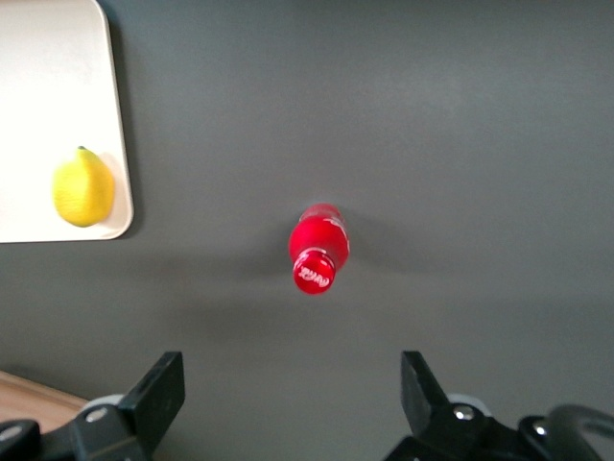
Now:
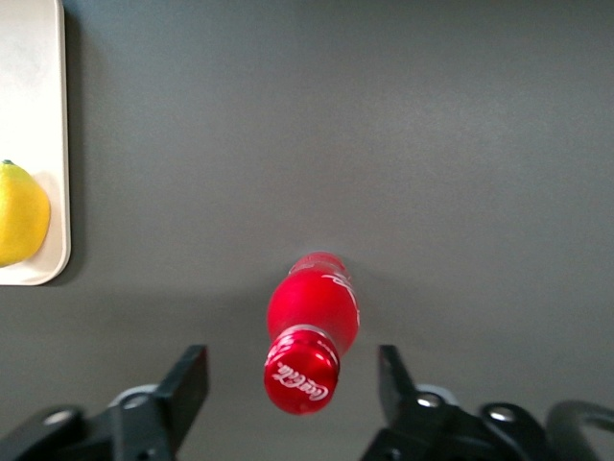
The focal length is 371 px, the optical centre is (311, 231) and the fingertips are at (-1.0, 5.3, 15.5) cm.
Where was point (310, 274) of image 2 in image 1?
[314, 219]
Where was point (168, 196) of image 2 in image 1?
[203, 166]
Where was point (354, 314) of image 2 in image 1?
[345, 244]
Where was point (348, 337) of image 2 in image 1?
[342, 258]
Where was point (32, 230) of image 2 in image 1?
[105, 198]
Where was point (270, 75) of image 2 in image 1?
[275, 65]
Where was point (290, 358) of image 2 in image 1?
[307, 264]
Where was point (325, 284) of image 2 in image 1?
[325, 225]
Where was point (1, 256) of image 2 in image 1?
[88, 219]
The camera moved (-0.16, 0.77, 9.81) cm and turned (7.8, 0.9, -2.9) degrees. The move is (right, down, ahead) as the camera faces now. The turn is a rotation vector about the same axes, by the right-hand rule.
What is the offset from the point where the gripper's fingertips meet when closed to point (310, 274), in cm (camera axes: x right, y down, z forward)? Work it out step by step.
In image 1: (314, 219)
Lens distortion: small
Corrected for the turn = (314, 219) rotated by (-7.8, -0.9, 2.9) degrees = (307, 270)
Disparity in y = 270 - 274 = -4 px, too small to triangulate
Estimated depth ≈ 19.8 cm
Right of the camera = (x - centre x) × depth / focal length = (310 - 311) × 19.8 / 371 = -0.1 cm
Down from the camera = (y - centre y) × depth / focal length = (274 - 231) × 19.8 / 371 = 2.3 cm
Offset = (right, down, depth) - fingertips = (-0.1, 2.3, 19.8) - (-1.0, 5.3, 15.5) = (0.9, -3.0, 4.3) cm
Between the fingers? no
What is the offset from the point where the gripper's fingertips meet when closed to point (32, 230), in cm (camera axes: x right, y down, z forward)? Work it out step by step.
In image 1: (105, 198)
Lens distortion: small
Corrected for the turn = (105, 198) rotated by (-7.8, -0.9, 2.9) degrees = (99, 238)
Disparity in x = 99 - 32 = 67 px
Pixels from centre = 99 - 311 = -212 px
Depth = (focal length × move right - pixels from centre × move ahead) / disparity = (371 × (-0.16) - (-212) × 9.81) / 67 = (-59.36 - (-2079.72)) / 67 = 2020.36 / 67 = 30.2 cm
Right of the camera ≈ -23.1 cm
Down from the camera ≈ -0.1 cm
Offset = (right, down, depth) - fingertips = (-23.1, -0.1, 30.2) - (-1.0, 5.3, 15.5) = (-22.1, -5.4, 14.7) cm
Between the fingers? no
